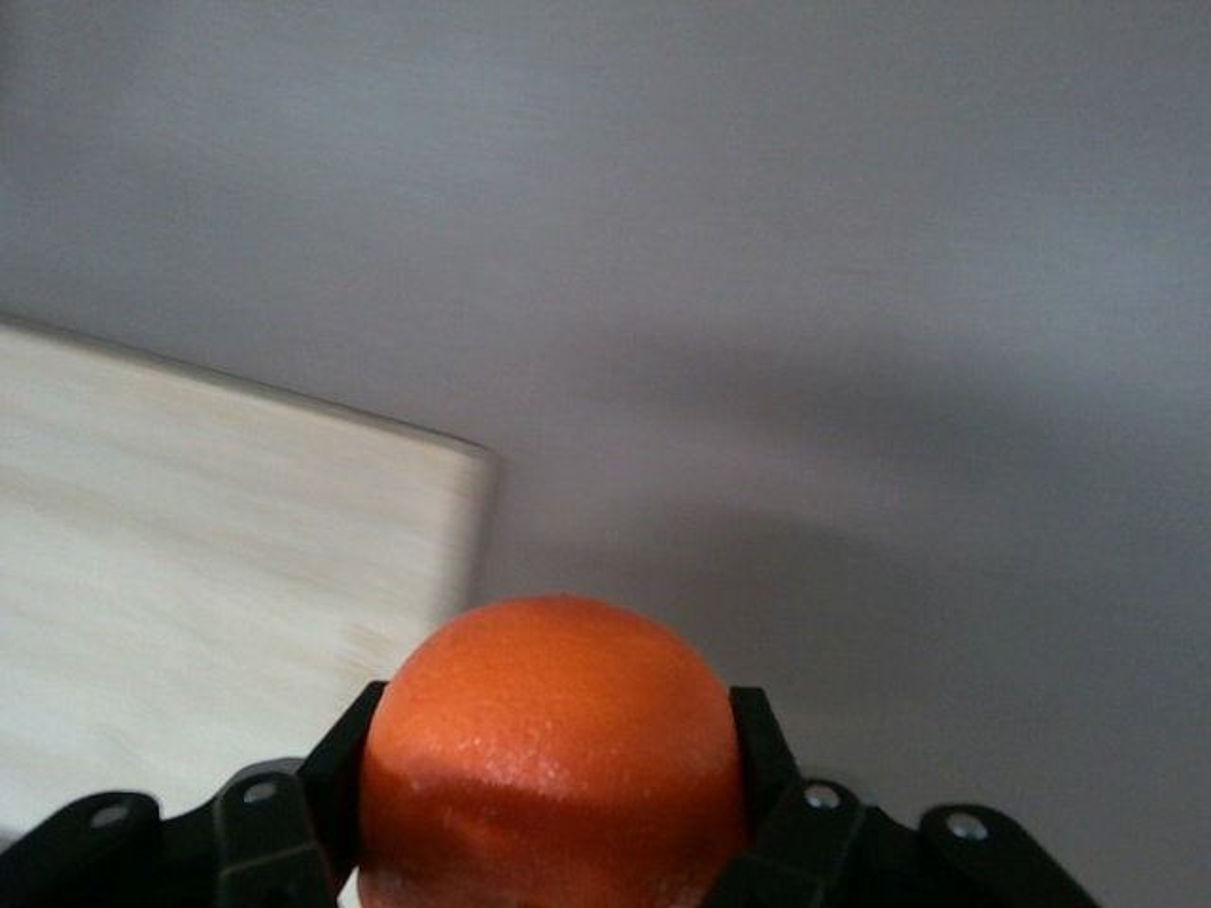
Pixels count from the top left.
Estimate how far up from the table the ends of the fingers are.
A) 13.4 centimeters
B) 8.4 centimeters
A
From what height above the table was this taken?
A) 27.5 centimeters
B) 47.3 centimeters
A
